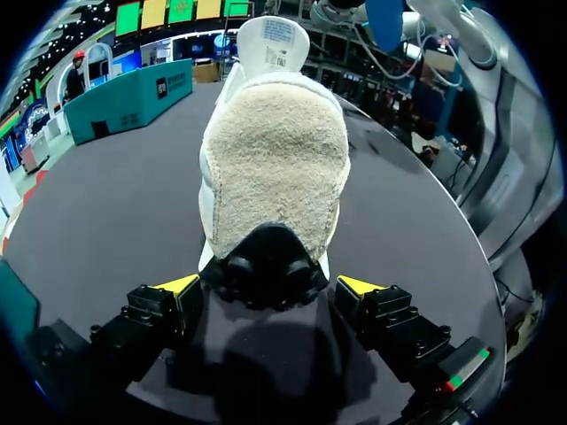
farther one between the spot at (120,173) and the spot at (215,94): the spot at (215,94)
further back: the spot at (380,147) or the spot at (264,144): the spot at (380,147)
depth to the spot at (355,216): 0.180 meters
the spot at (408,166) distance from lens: 0.290 meters
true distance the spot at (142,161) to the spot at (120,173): 0.038 meters
